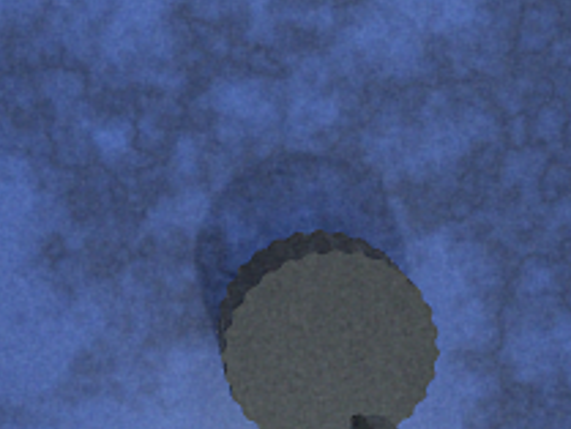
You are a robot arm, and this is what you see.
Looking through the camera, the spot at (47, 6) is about 19 centimeters away.
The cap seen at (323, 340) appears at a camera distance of 21 centimeters.
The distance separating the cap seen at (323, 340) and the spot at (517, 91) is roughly 9 centimeters.
